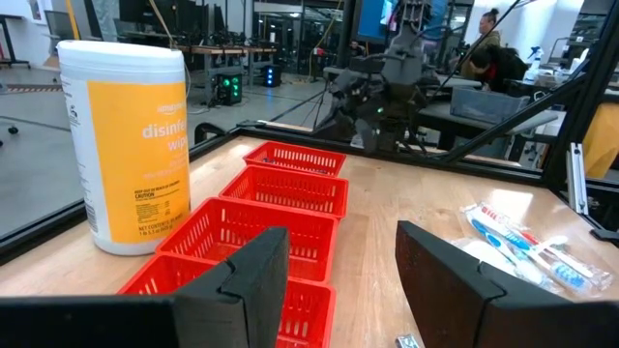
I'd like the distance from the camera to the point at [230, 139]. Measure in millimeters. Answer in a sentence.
The distance between the lens and the point at [230, 139] is 744 millimeters.

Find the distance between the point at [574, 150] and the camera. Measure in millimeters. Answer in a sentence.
Looking through the camera, the point at [574, 150] is about 623 millimeters away.

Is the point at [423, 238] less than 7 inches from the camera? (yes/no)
yes

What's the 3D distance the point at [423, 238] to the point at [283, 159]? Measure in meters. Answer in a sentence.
The point at [423, 238] and the point at [283, 159] are 0.483 meters apart.

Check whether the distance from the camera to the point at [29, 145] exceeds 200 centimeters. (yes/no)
yes

